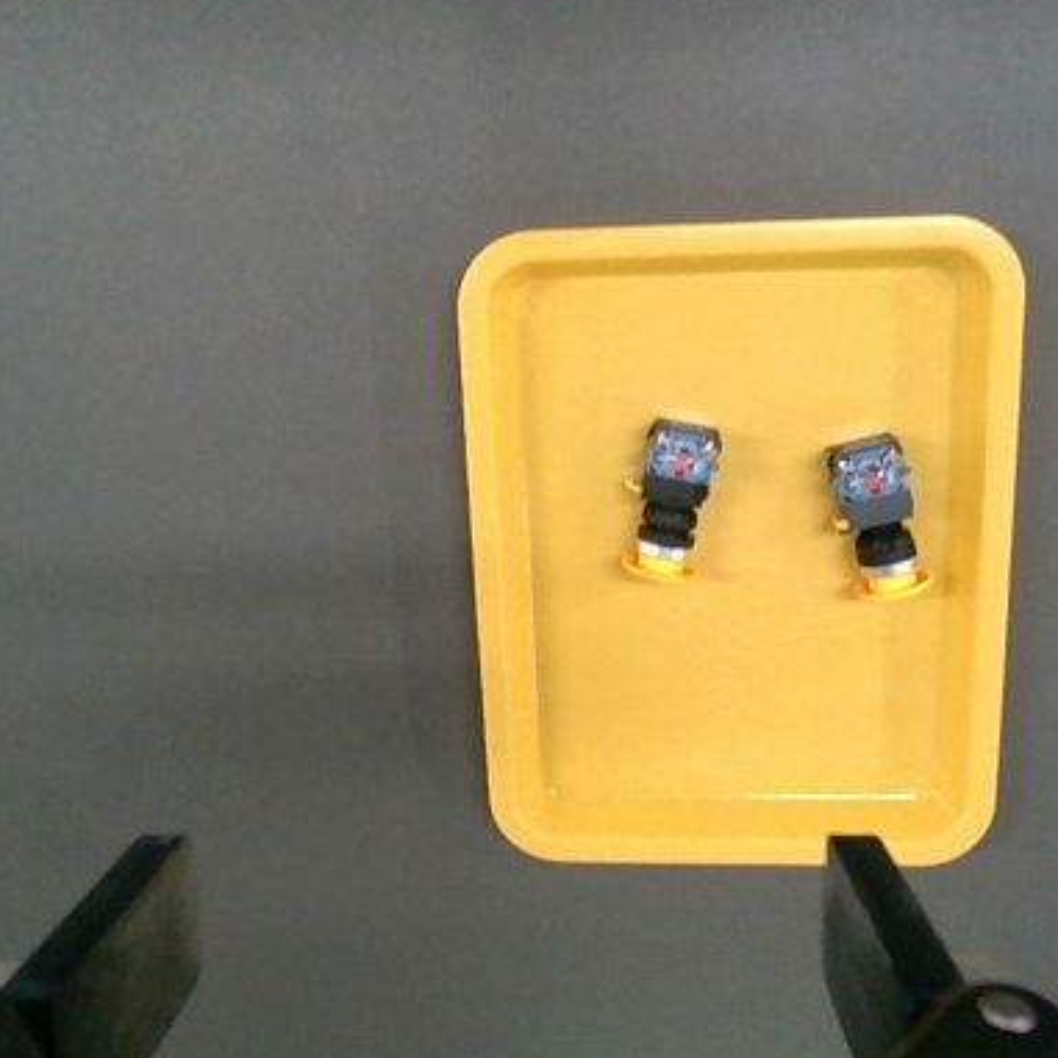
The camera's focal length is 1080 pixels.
1. 440 mm wide hole, the yellow tray pass or not
Return a boolean.
True
2. What's the z-distance of the yellow tray from the camera? Answer in mm.
584 mm.
